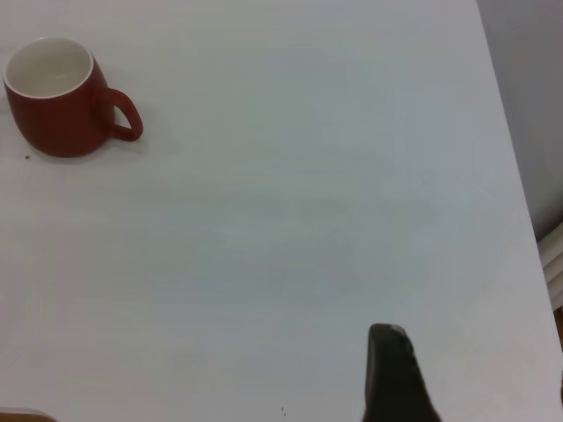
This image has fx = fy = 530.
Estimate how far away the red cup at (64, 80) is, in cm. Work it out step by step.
Real span ≈ 11.1 cm
Endpoints: (52, 38), (87, 153)
Span in pixels = √((87 − 52)² + (153 − 38)²) = 120 px
Depth = focal length × real span / span in pixels = 530 × 11.1 / 120 = 49.0 cm
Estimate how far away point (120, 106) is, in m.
0.506
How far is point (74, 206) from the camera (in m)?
0.521
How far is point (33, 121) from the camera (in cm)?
49.0
